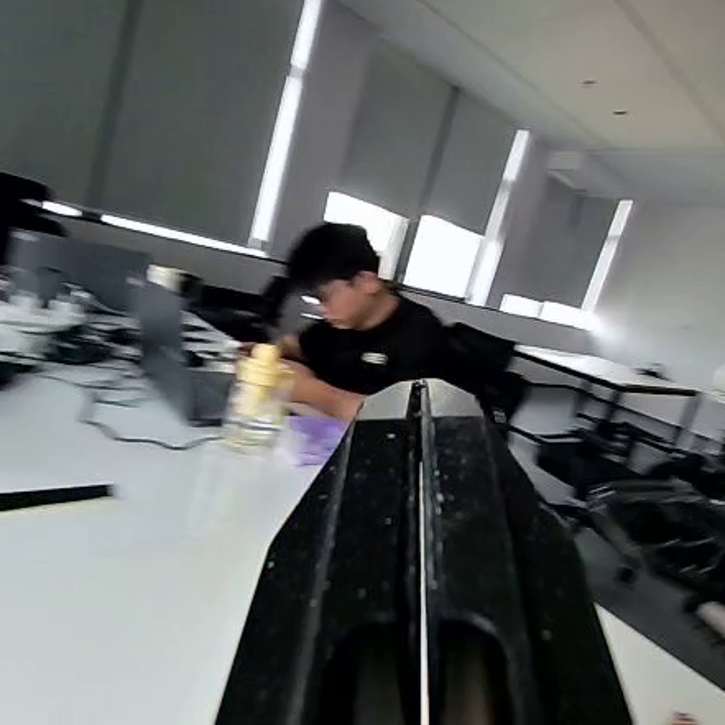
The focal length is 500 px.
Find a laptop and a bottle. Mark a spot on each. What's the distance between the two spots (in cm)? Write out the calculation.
Laptop: at (48, 263), depth ≈ 127.2 cm
Bottle: at (263, 383), depth ≈ 84.3 cm
Gap across the image ≈ 72.9 cm
Depth gap = 127.2 - 84.3 = 42.9 cm
Straight-line distance = √(gap across the image² + depth gap²) = √(72.9² + 42.9²) = 84.6 cm
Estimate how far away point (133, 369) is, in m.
1.10
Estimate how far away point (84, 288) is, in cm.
130.3
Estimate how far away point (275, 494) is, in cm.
74.0
